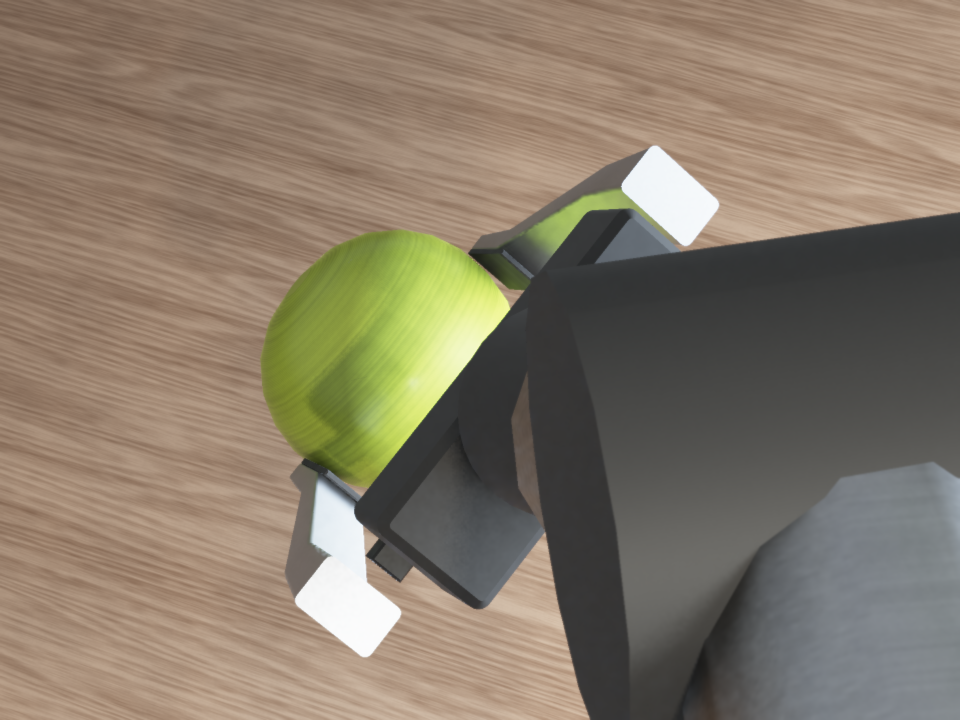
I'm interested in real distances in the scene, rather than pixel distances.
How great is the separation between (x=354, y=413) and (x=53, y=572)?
334 millimetres

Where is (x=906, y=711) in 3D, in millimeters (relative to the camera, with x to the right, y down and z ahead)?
(49, 40, 236)

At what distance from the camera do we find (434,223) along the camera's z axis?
92.5cm

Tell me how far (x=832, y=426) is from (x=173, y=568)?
22.54 inches

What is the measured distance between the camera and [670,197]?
45.6cm

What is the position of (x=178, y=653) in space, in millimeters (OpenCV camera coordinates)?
(-115, 112, 781)

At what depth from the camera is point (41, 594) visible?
2.620 feet

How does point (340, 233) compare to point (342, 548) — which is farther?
point (340, 233)

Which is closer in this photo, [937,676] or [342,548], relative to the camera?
[937,676]

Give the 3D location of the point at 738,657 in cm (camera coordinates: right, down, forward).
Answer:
(3.2, 3.7, 25.5)

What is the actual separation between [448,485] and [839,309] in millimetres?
155

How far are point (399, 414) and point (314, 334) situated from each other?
29 mm

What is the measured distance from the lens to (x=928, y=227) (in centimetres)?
28.8

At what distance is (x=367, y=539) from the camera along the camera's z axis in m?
0.814

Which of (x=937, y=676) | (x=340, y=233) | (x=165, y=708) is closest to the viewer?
(x=937, y=676)

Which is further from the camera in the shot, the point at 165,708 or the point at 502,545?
the point at 165,708

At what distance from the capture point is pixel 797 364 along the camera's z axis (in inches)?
10.45

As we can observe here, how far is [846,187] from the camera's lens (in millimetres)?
937

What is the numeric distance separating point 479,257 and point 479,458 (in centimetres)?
13.9

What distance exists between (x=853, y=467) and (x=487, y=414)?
0.447 feet

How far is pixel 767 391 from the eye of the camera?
0.864ft

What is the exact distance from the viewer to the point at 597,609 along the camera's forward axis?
11.16 inches

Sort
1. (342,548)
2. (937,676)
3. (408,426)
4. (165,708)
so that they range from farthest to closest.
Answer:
(165,708) > (408,426) > (342,548) > (937,676)
